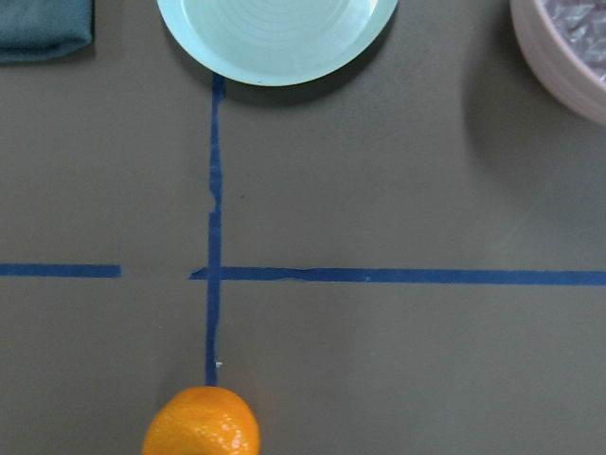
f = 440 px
What's the straight distance from the orange near (x=201, y=425) over to pixel (x=278, y=184) in metres? Just the number. Write 'can't see it' for anything that's not in the picture.
Answer: 0.170
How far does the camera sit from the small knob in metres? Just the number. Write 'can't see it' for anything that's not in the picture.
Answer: can't see it
Roughly how far is pixel (x=266, y=303) from the green plate near (x=275, y=37) in the actual scene in metres? Just the number. Write 'can't see it' for anything that's not in the picture.
Answer: 0.199
